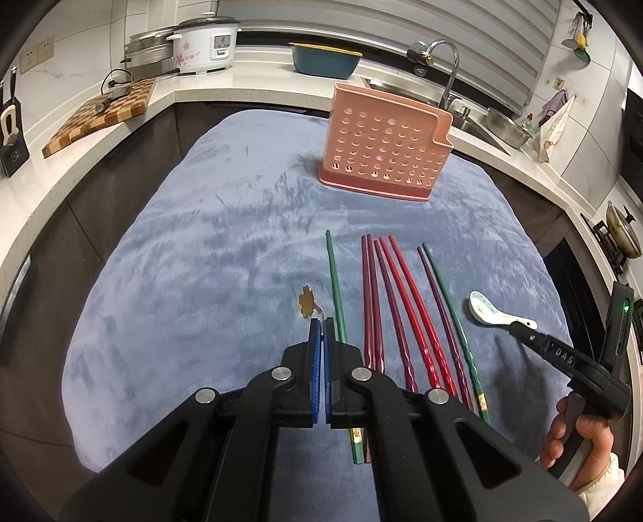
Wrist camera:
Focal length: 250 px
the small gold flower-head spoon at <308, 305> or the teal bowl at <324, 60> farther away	The teal bowl
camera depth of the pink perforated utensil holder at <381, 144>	0.294 metres
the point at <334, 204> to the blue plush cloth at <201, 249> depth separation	0.085 metres
